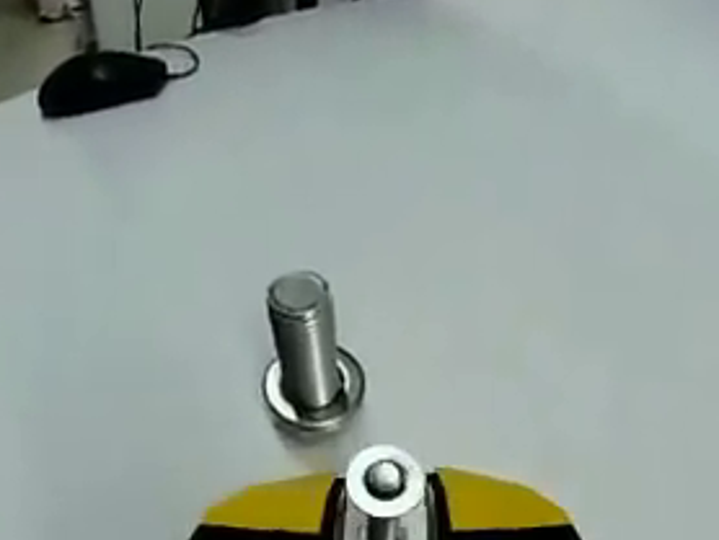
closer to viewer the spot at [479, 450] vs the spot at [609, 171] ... spot at [479, 450]
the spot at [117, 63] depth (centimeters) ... 38
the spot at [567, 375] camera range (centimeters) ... 21
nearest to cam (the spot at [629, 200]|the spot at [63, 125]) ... spot at [629, 200]
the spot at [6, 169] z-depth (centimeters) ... 33
